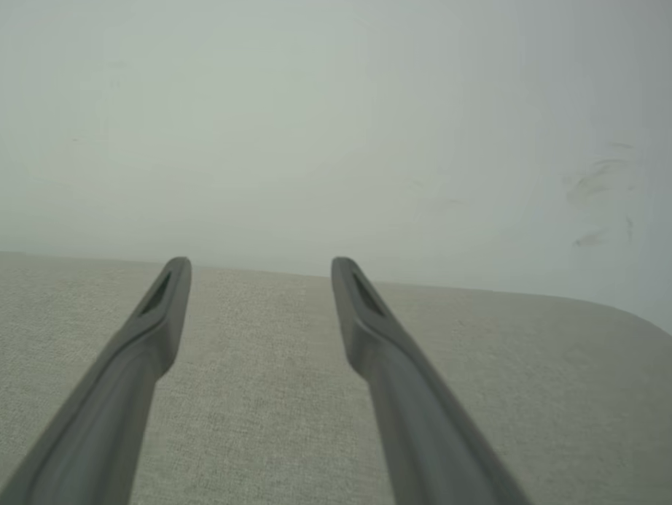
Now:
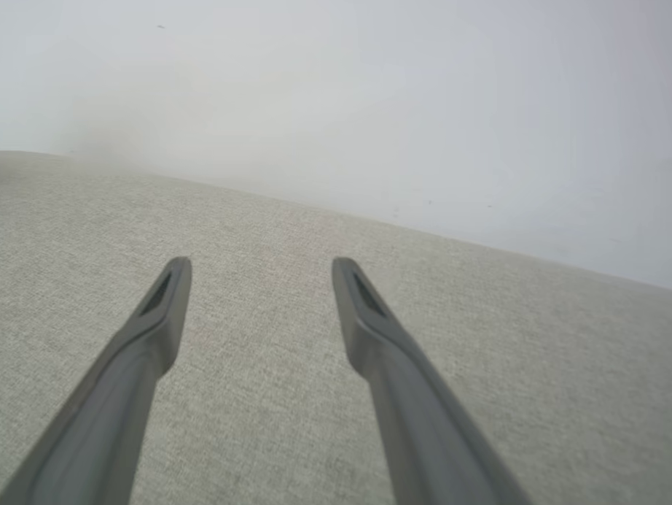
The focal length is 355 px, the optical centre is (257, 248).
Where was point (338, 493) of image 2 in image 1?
[215, 428]
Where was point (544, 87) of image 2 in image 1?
[354, 165]
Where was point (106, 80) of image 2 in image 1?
[30, 182]
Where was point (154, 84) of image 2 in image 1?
[75, 182]
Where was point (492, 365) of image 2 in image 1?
[311, 349]
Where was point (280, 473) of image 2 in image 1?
[182, 426]
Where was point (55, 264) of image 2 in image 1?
[15, 338]
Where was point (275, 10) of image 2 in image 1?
[167, 126]
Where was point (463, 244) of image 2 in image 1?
[313, 279]
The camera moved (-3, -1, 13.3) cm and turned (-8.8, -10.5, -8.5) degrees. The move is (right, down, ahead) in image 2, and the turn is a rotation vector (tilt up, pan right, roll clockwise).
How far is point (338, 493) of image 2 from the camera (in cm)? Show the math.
Same point in image 1: (215, 428)
Lens distortion: small
Corrected for the turn = (215, 428) rotated by (8.8, 10.5, 8.5) degrees = (260, 360)
Parallax in y = 360 - 493 = -133 px
Pixels from centre = 360 - 248 = 112 px
Depth = (focal length * move down - pixels from centre * move ahead) / parallax = (355 * (-1) - 112 * 13.3) / (-133) = (-355 - 1489.6) / (-133) = -1844.6 / (-133) = 13.9 cm
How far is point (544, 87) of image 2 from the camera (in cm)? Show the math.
Same point in image 1: (354, 165)
Lens distortion: too large to triangulate
Depth by eye: about 36.3 cm
